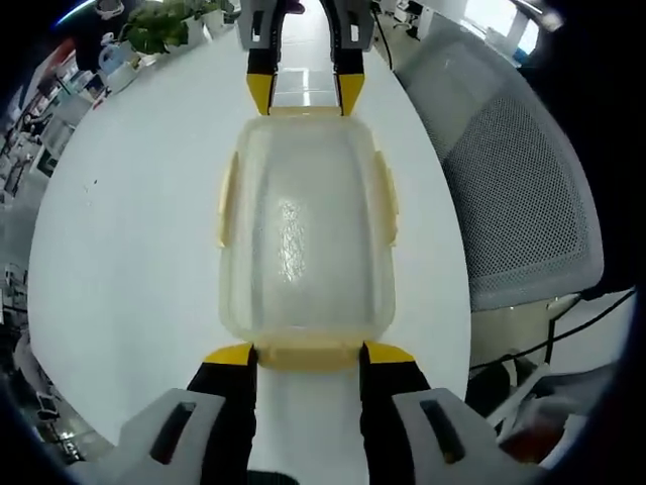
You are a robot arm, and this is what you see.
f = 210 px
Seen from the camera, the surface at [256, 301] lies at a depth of 0.174 meters.
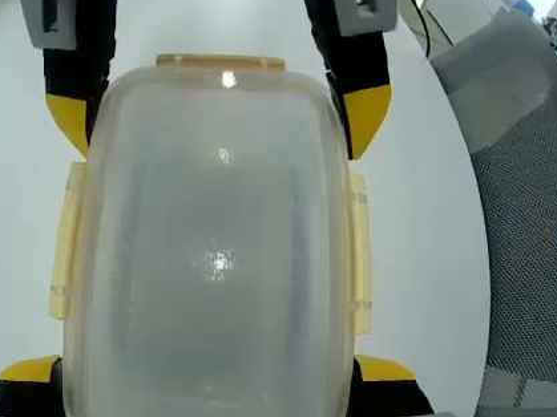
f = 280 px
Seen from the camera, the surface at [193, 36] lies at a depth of 0.217 meters.
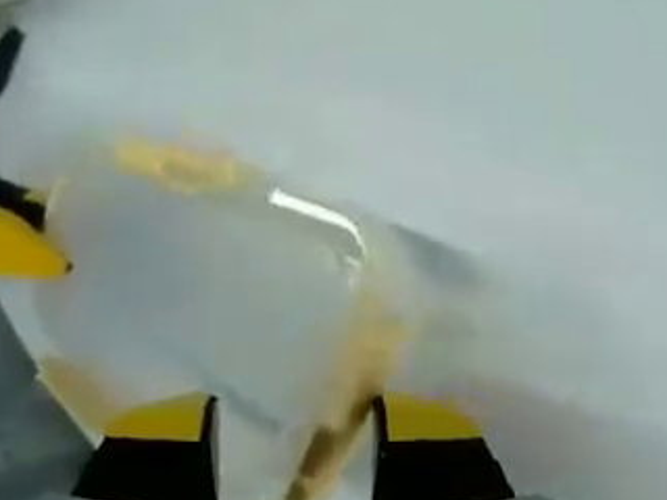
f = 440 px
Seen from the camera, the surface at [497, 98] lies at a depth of 0.173 meters.
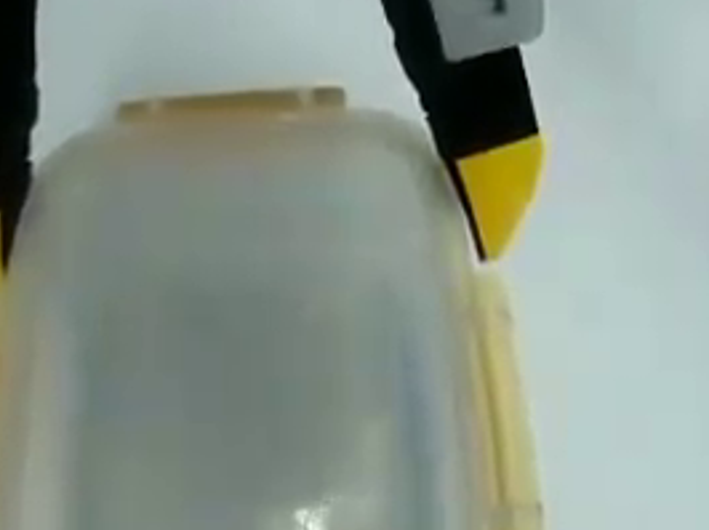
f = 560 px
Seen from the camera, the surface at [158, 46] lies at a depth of 0.282 meters.
